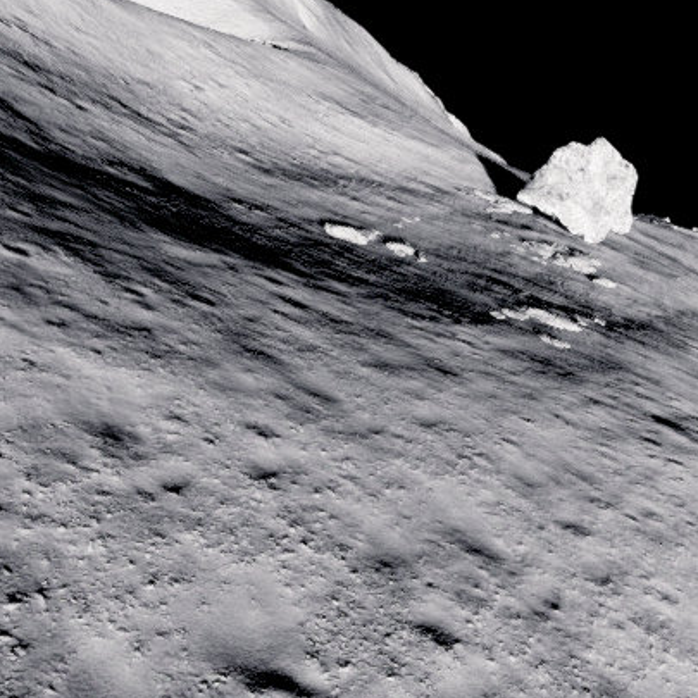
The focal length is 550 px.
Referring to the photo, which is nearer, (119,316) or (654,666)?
(654,666)

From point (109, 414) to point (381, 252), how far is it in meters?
16.5

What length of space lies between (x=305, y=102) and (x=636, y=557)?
45.6 m

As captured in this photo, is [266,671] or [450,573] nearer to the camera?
[266,671]

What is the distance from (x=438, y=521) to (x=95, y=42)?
40.0m

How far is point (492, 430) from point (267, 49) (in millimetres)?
55529

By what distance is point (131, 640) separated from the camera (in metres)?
5.39

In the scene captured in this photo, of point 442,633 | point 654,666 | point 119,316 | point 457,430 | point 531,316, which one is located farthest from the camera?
point 531,316

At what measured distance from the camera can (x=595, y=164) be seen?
139 feet

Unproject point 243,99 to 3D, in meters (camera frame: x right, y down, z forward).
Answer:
(-7.58, -17.79, 41.89)

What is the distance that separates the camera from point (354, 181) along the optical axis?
35068mm

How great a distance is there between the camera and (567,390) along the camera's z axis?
15.1 metres

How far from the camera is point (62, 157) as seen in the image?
18.4 meters

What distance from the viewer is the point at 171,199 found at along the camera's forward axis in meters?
19.1

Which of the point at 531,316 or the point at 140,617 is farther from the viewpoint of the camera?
the point at 531,316

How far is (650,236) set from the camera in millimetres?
77226

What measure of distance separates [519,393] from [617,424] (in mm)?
2799

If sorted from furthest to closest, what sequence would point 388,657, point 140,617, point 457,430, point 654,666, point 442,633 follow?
point 457,430, point 654,666, point 442,633, point 388,657, point 140,617

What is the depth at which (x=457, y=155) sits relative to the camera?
5348 centimetres

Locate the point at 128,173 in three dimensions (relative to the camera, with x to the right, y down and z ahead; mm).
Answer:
(-7744, -6063, 20068)

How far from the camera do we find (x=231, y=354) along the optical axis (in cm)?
1089

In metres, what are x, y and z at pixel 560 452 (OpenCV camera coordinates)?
(4.68, 2.32, 12.03)

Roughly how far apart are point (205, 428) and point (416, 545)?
373 centimetres
